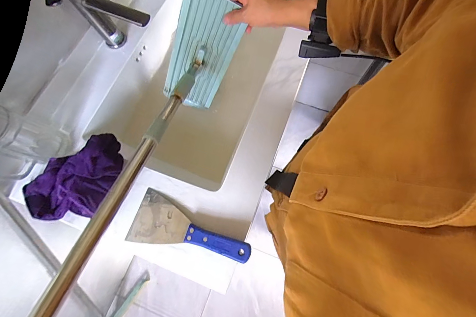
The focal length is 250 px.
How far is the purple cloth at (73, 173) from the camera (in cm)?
47.2
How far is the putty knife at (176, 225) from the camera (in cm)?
45.8
